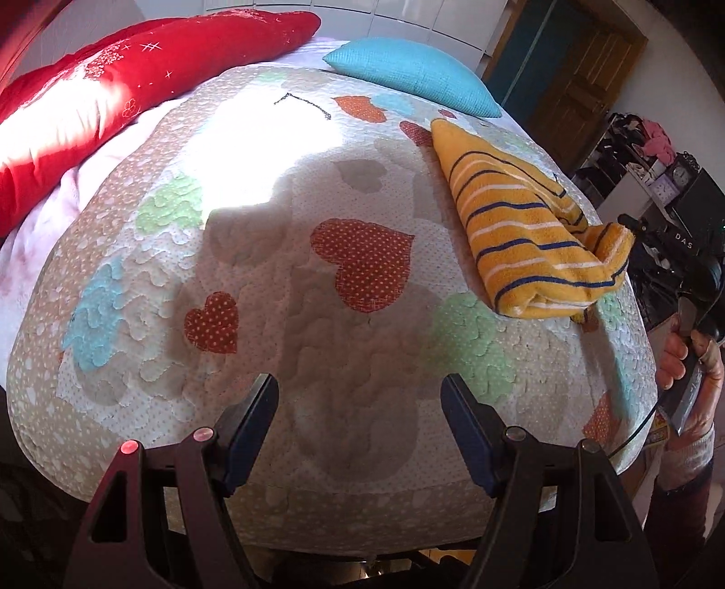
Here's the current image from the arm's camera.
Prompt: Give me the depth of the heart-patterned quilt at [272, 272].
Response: Close to 20.3 centimetres.

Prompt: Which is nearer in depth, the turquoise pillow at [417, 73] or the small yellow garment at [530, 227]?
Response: The small yellow garment sits closer.

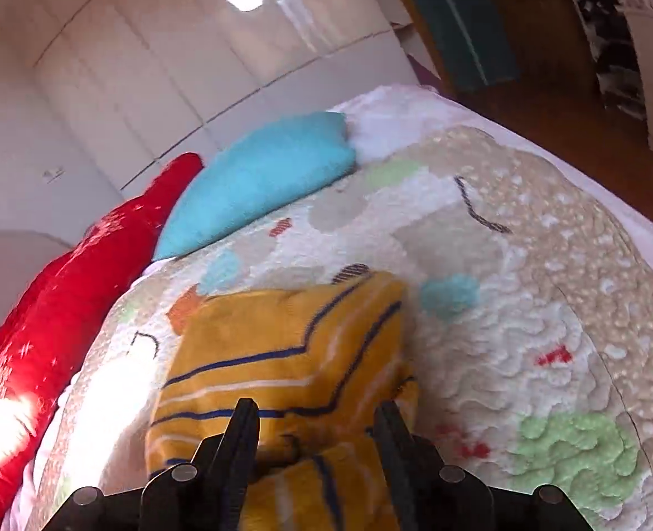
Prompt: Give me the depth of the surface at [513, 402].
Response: Close to 17.9 centimetres.

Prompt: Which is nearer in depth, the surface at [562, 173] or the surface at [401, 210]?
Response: The surface at [562, 173] sits closer.

